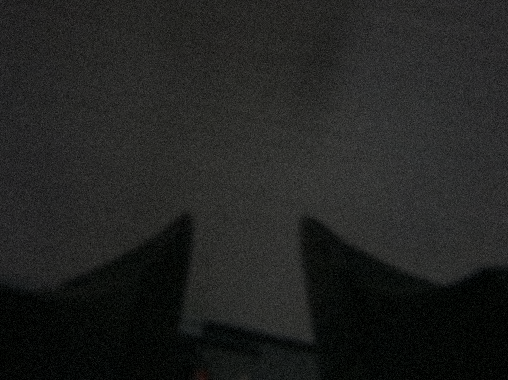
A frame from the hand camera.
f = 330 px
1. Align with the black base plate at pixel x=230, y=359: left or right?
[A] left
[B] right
[A]
